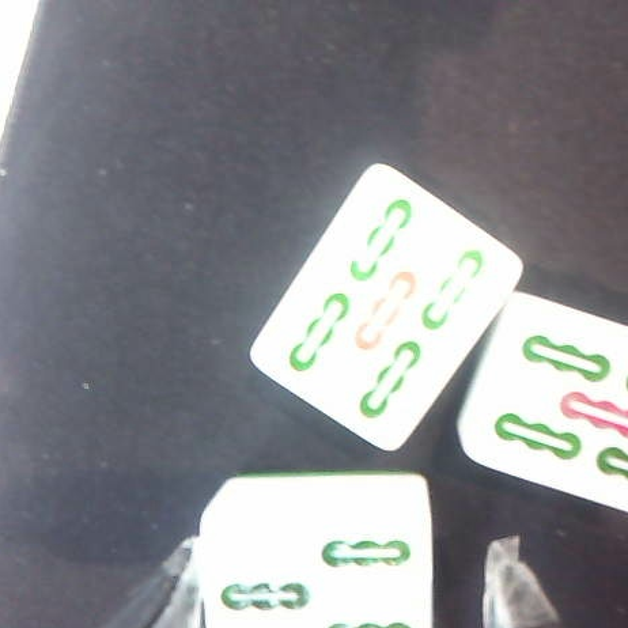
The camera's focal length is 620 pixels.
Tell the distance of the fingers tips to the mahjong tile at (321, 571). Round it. 3 cm
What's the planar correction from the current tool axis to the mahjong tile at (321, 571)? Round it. left: 1 cm; down: 2 cm
